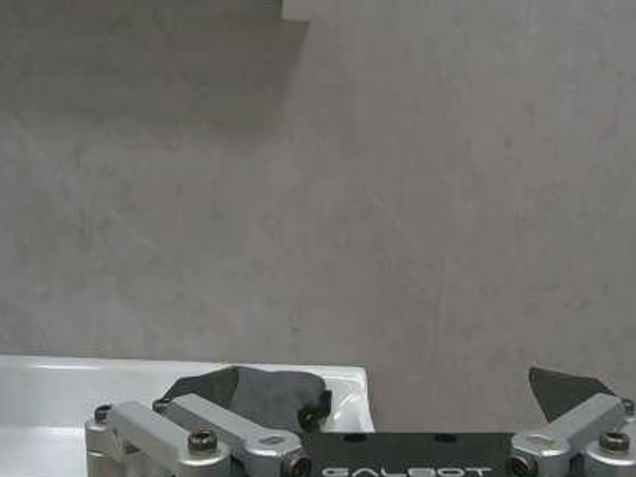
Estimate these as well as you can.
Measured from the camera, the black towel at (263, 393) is 59.0 centimeters away.
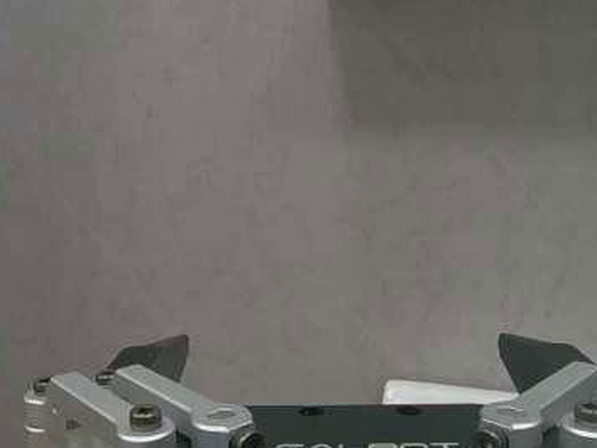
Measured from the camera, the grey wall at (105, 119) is 66.2 centimeters away.
